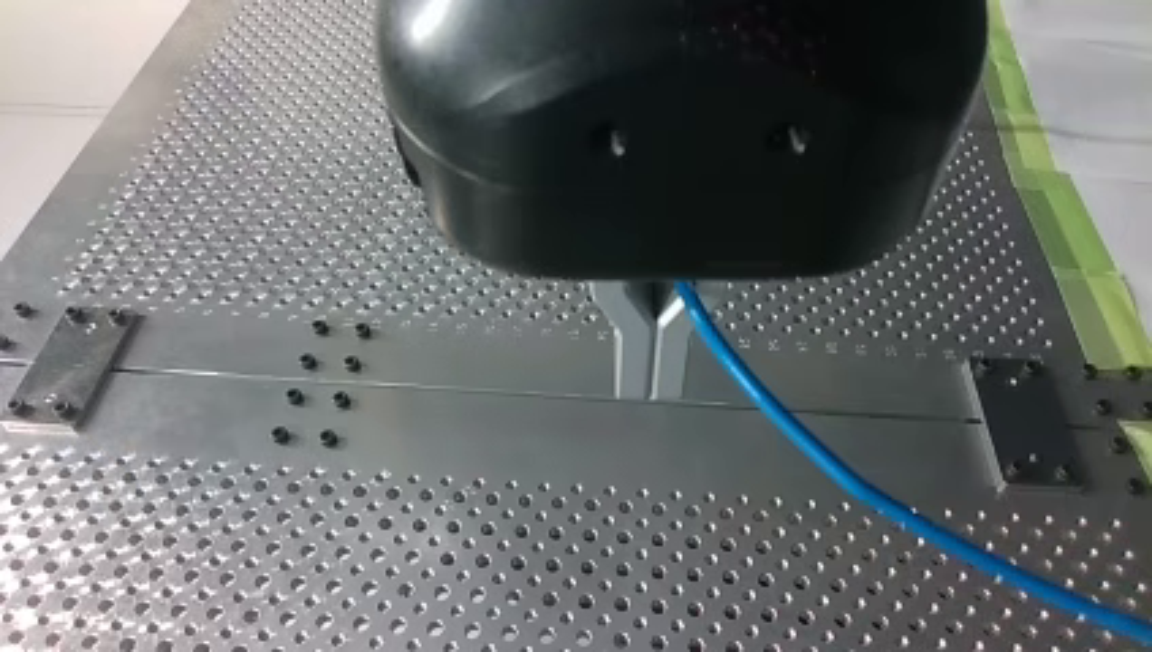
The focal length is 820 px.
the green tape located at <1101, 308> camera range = 60.0cm
